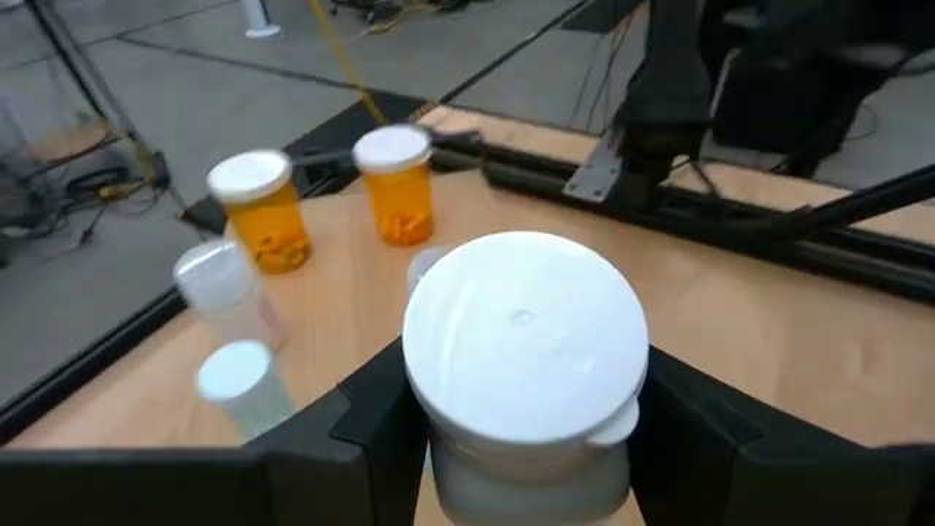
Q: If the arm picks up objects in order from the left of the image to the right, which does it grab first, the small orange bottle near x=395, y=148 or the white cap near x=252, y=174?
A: the white cap
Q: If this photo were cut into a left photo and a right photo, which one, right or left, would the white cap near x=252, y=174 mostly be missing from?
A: right
